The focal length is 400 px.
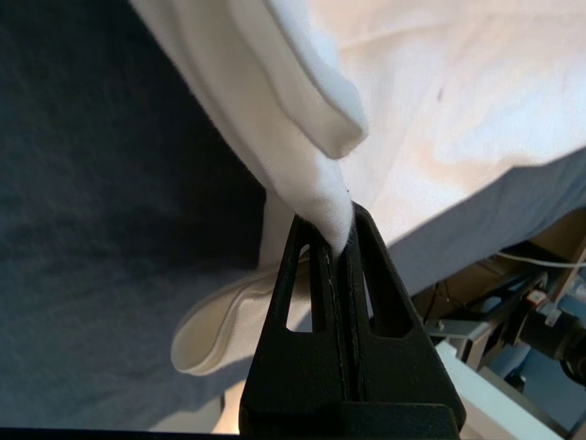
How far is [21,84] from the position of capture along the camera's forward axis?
0.299 feet

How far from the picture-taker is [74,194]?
0.111m

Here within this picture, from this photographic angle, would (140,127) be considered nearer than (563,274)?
Yes

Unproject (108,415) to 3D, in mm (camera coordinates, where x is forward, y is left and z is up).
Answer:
(164, 77, -81)

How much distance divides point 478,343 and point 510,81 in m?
0.457

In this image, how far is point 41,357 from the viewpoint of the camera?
12.6 centimetres

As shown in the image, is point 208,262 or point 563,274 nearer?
point 208,262

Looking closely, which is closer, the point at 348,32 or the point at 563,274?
the point at 348,32

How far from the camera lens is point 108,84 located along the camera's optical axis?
10.2cm

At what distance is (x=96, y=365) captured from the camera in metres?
0.143

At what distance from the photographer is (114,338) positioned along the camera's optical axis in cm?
14.2

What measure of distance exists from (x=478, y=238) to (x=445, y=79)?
0.199 metres

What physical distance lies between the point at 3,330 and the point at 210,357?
0.222ft

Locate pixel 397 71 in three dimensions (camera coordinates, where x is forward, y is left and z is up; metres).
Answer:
(0.162, -0.042, 0.060)

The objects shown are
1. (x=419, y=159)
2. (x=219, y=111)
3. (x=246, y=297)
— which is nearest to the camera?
(x=219, y=111)

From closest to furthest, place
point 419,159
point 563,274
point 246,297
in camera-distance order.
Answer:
point 246,297 → point 419,159 → point 563,274

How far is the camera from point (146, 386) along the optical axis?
0.168 meters

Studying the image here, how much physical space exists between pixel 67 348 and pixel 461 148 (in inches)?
8.25

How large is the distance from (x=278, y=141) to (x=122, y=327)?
0.295 feet

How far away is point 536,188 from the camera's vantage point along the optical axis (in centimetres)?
37.2

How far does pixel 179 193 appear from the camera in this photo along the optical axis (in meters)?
0.132

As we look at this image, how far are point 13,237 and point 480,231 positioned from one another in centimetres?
33.6

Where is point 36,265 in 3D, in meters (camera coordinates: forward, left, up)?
(0.113, 0.073, -0.013)
